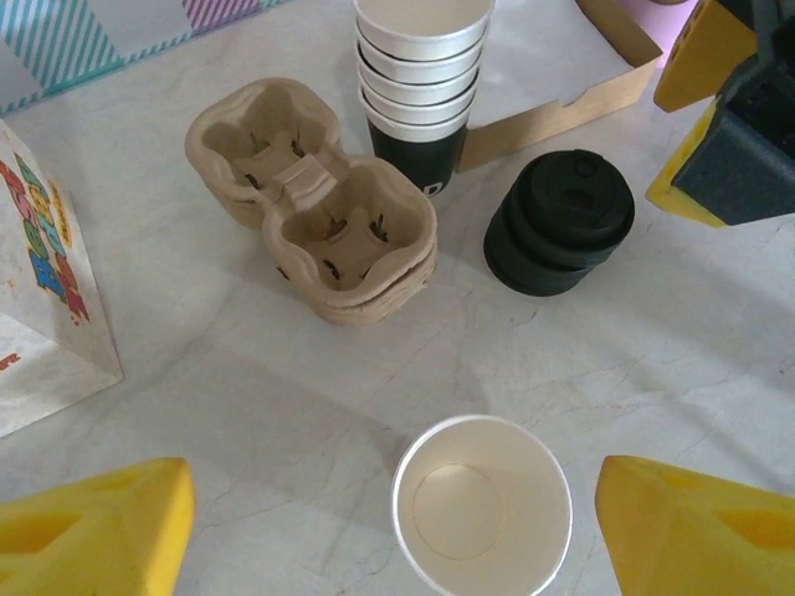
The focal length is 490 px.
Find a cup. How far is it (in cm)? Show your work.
Position in the image: (424, 149)
Edges: (371, 140), (460, 152)
Size in pixels = √((460 − 371)² + (152 − 140)²) = 90 px
Physical size ≈ 7.2 cm
Distance from the camera = focal length × physical size ÷ size in pixels = 490 × 7.2 ÷ 90 = 39.2 cm
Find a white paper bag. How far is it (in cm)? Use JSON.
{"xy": [59, 359], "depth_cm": 31.5}
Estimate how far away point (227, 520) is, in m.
0.33
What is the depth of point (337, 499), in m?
0.34
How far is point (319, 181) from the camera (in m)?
0.35
